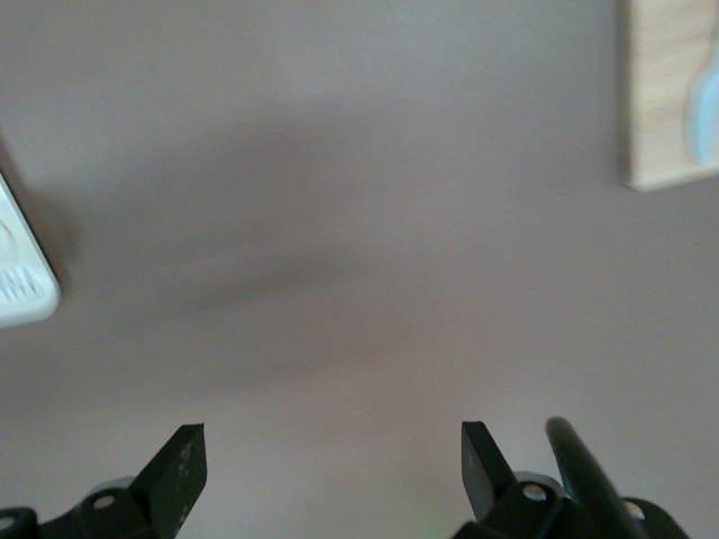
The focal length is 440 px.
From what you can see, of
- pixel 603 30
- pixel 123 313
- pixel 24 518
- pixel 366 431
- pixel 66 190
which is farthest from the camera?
pixel 366 431

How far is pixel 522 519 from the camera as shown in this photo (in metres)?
0.09

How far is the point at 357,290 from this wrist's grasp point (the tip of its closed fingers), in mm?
284

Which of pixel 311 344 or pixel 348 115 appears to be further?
pixel 311 344

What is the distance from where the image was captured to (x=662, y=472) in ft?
1.83

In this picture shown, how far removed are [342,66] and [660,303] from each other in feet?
1.33

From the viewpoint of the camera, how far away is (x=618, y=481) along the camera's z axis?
22.15 inches

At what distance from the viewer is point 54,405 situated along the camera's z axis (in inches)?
19.30

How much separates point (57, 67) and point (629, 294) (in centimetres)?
57.9

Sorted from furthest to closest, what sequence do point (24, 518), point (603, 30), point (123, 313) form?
point (123, 313), point (603, 30), point (24, 518)

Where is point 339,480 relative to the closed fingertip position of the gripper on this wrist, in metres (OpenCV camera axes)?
(-0.017, 0.203, 0.381)

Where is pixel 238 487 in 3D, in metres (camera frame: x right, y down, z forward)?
(-0.156, 0.274, 0.546)

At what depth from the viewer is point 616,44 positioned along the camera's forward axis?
1.195ft

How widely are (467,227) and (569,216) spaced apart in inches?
3.91

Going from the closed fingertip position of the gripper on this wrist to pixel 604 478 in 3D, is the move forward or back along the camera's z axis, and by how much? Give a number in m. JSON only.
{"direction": "back", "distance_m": 0.051}

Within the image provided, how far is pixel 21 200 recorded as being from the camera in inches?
15.74

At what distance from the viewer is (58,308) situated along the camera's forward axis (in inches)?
17.46

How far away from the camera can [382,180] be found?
403 mm

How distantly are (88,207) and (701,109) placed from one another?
560mm

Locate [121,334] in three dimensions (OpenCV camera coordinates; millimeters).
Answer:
(-254, 66, 457)

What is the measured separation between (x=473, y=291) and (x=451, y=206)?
0.10 metres

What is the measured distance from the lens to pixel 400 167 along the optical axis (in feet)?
1.31

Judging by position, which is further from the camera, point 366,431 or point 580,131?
point 366,431

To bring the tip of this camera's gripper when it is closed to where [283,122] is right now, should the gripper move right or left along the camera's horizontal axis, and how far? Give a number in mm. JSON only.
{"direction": "left", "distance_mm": 58}

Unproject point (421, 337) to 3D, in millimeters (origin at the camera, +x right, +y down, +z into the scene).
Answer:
(64, 71, 468)

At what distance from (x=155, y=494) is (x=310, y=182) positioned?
0.32 m

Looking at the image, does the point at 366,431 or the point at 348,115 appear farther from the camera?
the point at 366,431
